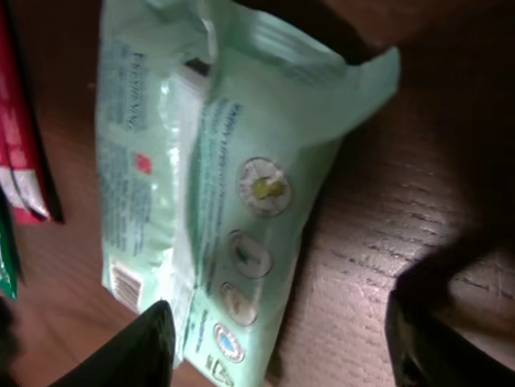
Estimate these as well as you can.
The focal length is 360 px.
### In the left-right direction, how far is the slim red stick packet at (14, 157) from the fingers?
The horizontal offset in the image from the tool tip to the slim red stick packet at (14, 157) is 4.8 inches to the left.

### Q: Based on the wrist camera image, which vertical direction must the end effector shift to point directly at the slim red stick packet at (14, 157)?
In the camera picture, the jaws need to travel toward the slim red stick packet at (14, 157) by going up.

